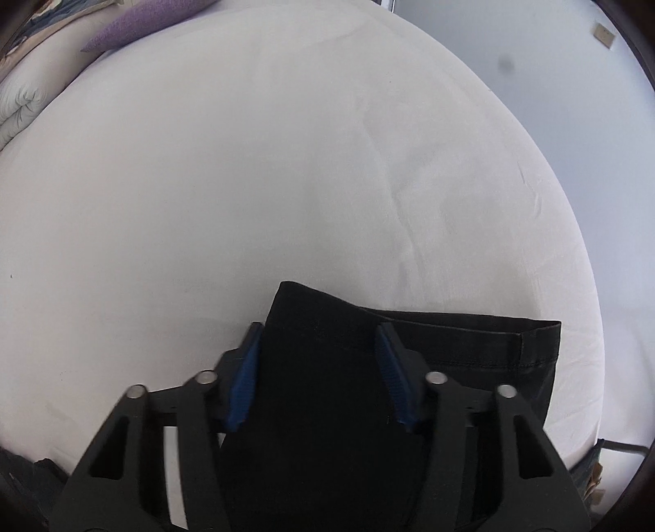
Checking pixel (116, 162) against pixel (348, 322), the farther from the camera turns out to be pixel (116, 162).
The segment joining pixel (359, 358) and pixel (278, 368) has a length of 0.04 m.
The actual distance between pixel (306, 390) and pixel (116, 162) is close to 0.26 m.
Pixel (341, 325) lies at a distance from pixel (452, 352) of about 0.07 m.
